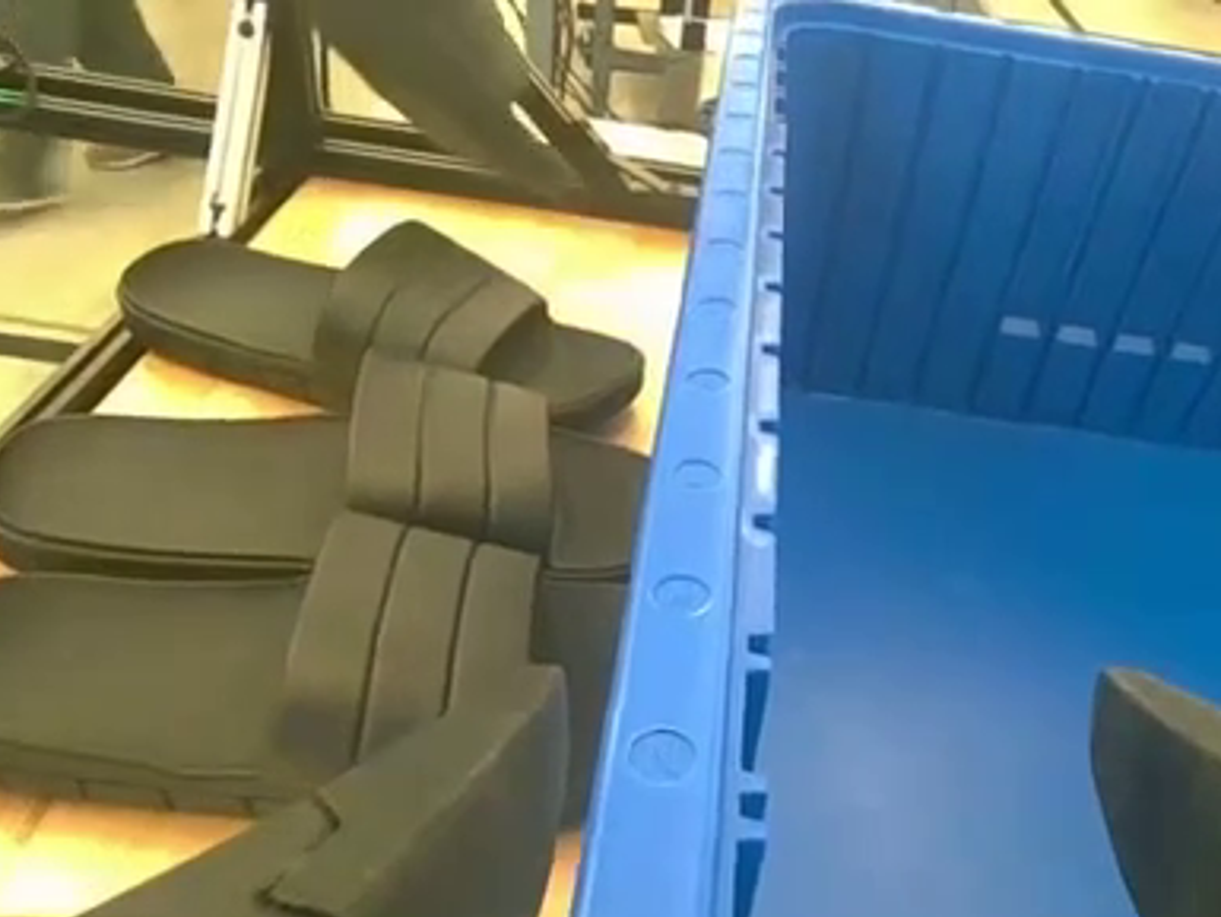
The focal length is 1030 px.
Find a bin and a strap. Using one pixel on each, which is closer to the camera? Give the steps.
Bin: pixel (1209, 369), depth: about 55.0 cm
Strap: pixel (448, 471), depth: about 40.2 cm
Comparison: 40.2 < 55.0
Closer: strap
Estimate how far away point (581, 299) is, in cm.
63.3
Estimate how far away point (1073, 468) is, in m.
0.554
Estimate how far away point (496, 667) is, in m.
0.339
